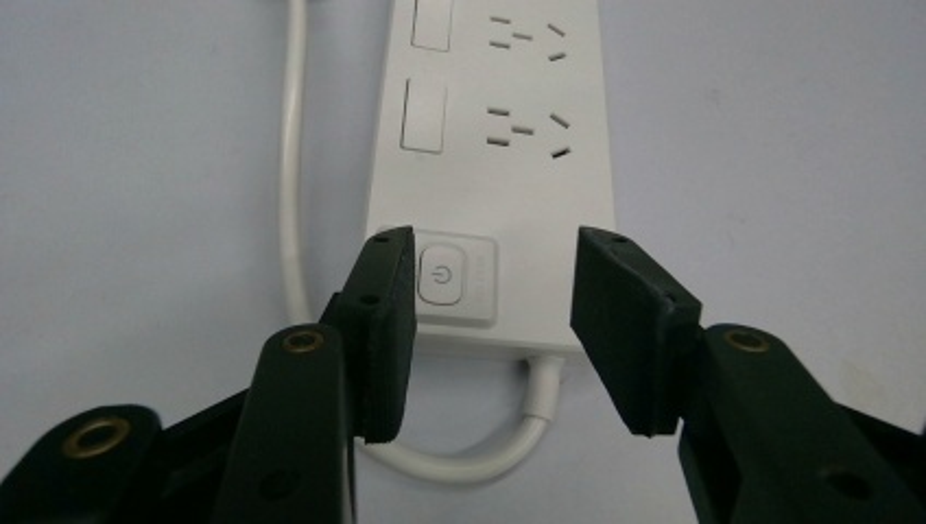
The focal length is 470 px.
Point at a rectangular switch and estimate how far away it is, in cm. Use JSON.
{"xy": [426, 92], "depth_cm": 16.8}
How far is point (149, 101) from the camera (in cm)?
17.3
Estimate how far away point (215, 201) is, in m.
0.165
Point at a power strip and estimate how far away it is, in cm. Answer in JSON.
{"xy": [492, 158], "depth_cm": 16.4}
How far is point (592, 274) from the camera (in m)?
0.100
